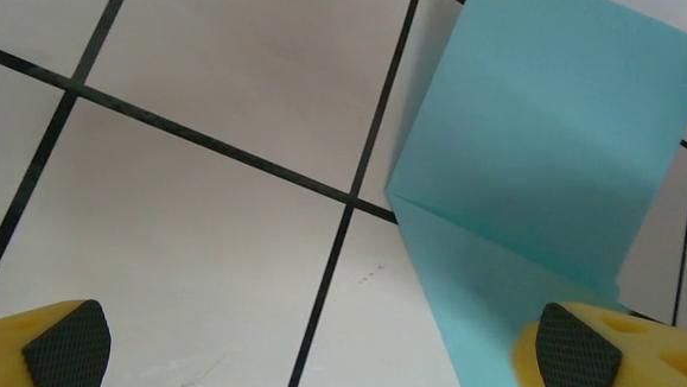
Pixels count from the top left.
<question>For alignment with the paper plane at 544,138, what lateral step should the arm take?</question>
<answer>9.7 cm to the right, approximately.</answer>
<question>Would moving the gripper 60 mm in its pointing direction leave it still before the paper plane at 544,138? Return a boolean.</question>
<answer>True</answer>
